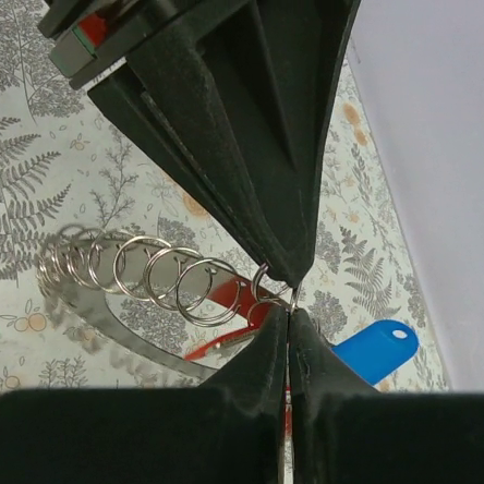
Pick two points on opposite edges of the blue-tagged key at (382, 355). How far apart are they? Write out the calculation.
Actual size ≈ 2.0 cm
Edges: (365, 328), (393, 371)
Apparent size = √((393 − 365)² + (371 − 328)²) = 51 px
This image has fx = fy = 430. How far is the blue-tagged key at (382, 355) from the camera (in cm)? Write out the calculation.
Depth = focal length × actual size / apparent size = 430 × 2.0 / 51 = 16.9 cm
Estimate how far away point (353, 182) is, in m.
0.621
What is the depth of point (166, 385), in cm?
34.8
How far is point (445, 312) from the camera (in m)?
0.643
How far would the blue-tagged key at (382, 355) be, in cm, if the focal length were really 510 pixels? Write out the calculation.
Depth = focal length × actual size / apparent size = 510 × 2.0 / 51 = 20.0 cm
